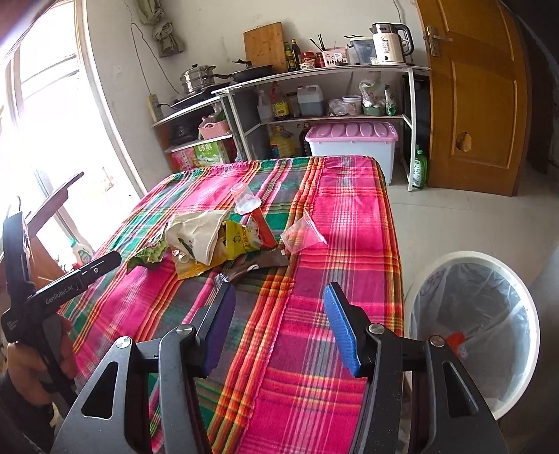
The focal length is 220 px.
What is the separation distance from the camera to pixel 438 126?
0.81 m

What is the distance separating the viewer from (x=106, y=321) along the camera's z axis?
22.6 cm

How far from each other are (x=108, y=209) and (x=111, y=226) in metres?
0.67

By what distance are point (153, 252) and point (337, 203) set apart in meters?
0.29

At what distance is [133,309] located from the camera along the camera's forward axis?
238 mm

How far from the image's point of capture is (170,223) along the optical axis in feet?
0.89

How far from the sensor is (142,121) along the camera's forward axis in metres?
1.19

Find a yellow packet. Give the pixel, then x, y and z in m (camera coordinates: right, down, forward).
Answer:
(241,239), at (-0.046, 0.006, 0.266)

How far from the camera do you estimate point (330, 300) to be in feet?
0.34

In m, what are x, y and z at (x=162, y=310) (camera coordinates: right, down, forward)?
(-0.143, 0.094, 0.228)

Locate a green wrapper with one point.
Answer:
[150, 255]

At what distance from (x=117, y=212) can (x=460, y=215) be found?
3.23m

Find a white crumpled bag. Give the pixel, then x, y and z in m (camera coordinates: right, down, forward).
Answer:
(196, 234), at (-0.103, -0.001, 0.256)

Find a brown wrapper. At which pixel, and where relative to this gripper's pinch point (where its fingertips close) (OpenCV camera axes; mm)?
[260,264], offset (-21, -4, 110)

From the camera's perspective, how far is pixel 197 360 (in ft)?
0.20

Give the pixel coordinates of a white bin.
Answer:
[472,325]

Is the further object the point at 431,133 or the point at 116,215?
the point at 116,215

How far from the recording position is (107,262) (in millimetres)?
177

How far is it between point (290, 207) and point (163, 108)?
5.304 ft

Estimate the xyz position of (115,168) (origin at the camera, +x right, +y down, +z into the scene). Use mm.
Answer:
(-1297, -527, 1289)

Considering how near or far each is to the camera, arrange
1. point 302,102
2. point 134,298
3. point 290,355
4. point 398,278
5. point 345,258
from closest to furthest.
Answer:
1. point 290,355
2. point 398,278
3. point 345,258
4. point 134,298
5. point 302,102

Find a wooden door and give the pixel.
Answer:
[472,98]

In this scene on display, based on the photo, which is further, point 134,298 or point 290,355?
point 134,298
